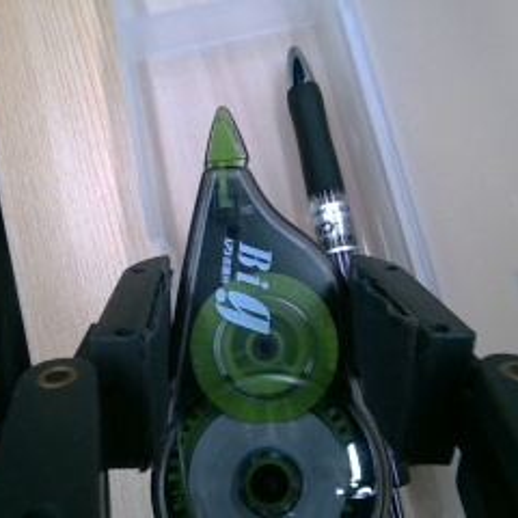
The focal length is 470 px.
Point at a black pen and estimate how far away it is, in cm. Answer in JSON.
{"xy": [329, 210], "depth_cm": 14.3}
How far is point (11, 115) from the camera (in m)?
0.170
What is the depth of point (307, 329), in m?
0.088
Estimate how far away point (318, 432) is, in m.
0.084
